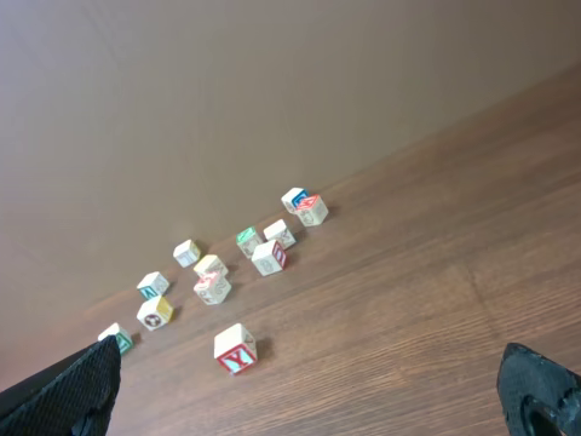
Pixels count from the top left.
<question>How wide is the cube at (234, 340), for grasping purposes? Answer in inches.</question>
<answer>1.4</answer>
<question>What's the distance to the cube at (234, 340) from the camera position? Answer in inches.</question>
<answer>14.7</answer>
